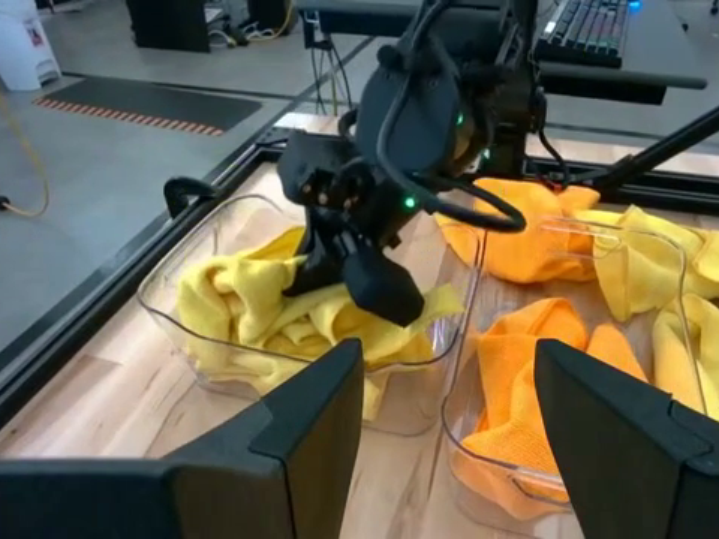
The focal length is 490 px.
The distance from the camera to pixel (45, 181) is 2.59 meters.
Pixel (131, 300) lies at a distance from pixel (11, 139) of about 3.12 meters.
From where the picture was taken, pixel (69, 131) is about 3.06 meters away.
